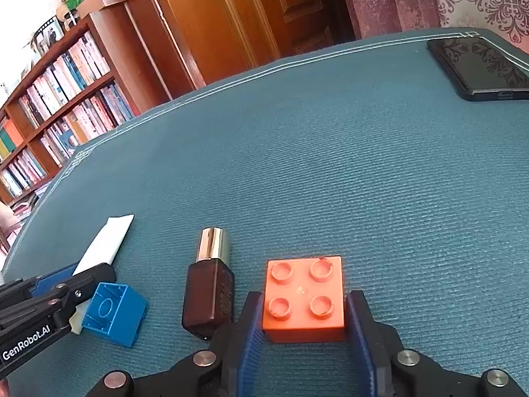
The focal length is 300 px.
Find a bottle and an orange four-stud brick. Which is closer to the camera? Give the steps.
Bottle: pixel (208, 288), depth ≈ 13.6 cm
Orange four-stud brick: pixel (305, 297), depth ≈ 11.6 cm
Comparison: 11.6 < 13.6
Closer: orange four-stud brick
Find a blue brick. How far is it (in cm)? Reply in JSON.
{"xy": [115, 313], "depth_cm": 14.0}
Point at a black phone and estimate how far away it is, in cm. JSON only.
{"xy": [485, 68], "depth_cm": 22.1}
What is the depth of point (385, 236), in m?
0.15
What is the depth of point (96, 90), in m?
0.98
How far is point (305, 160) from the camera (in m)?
0.21
